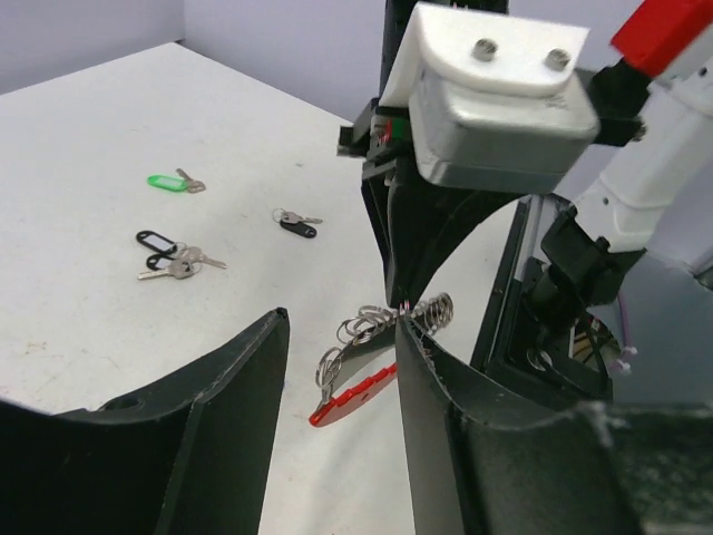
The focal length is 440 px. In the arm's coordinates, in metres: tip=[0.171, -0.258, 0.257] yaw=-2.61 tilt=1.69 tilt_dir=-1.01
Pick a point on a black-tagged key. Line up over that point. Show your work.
Black-tagged key: at (301, 229)
Spot straight below the gripper: (266, 533)
Error right in the picture ≈ -0.011 m (as if seen from straight overhead; perspective puts the point's pixel right of the landing spot)
Error up in the picture ≈ 0.331 m
Picture right, in the arm's axes = (cos(yaw), sin(yaw)) = (cos(-2.61), sin(-2.61)) = (-0.862, -0.507)
Picture up, in the arm's axes = (-sin(yaw), cos(yaw)) = (0.507, -0.862)
Move = error right × picture right + error up × picture up = -0.011 × (-0.862, -0.507) + 0.331 × (0.507, -0.862) = (0.177, -0.280) m
Target = tip + move = (0.171, -0.258) + (0.177, -0.280) = (0.348, -0.538) m
Distance to move = √(0.177² + (-0.280)²) = 0.331 m
Lined up to begin with (within 0.02 m)? 0.331 ≥ 0.02, so no
